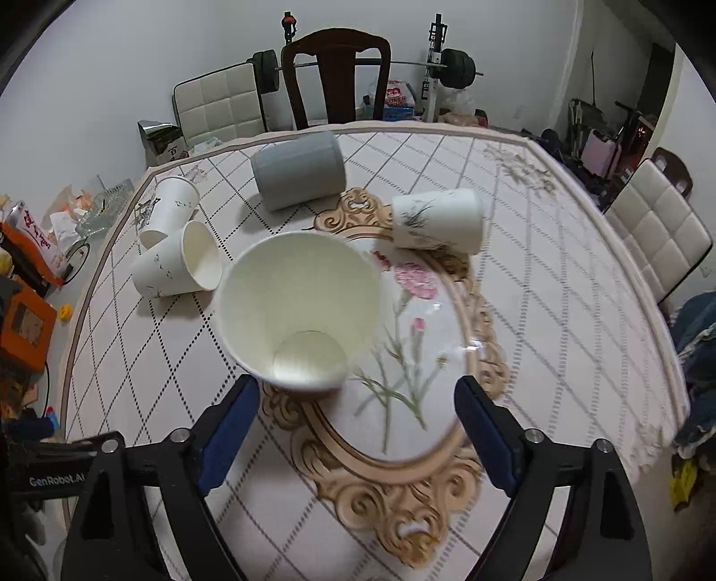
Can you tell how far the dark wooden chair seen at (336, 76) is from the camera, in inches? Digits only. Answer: 30.0
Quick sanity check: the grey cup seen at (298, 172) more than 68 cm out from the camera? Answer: No.
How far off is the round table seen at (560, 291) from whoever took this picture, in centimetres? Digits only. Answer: 25.8
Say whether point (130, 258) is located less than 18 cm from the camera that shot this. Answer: No.
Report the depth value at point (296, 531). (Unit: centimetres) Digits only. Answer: 15.0
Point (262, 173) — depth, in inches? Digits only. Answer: 10.3
